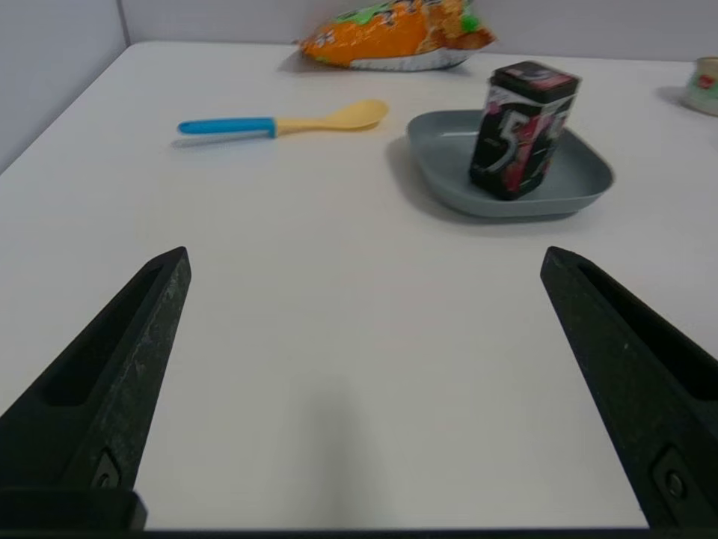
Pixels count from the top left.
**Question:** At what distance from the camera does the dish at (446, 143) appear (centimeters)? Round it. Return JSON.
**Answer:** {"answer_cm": 40}

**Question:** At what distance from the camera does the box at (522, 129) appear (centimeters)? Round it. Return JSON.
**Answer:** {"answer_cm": 31}

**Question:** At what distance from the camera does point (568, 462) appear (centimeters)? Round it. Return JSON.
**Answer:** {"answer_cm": 20}

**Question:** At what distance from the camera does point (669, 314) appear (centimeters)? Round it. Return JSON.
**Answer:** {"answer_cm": 27}

